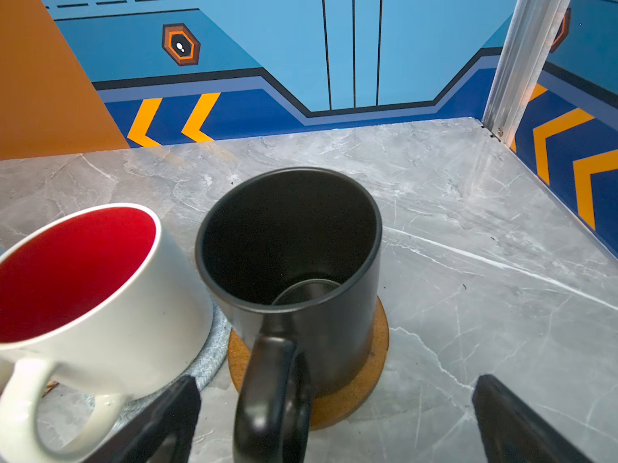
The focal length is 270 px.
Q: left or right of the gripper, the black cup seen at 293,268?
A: left
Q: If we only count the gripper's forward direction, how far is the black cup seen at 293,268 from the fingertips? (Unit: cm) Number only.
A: 10.1
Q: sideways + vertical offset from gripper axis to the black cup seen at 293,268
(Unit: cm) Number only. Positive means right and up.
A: [-3.1, -2.0]
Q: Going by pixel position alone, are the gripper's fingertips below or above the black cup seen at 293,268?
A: below
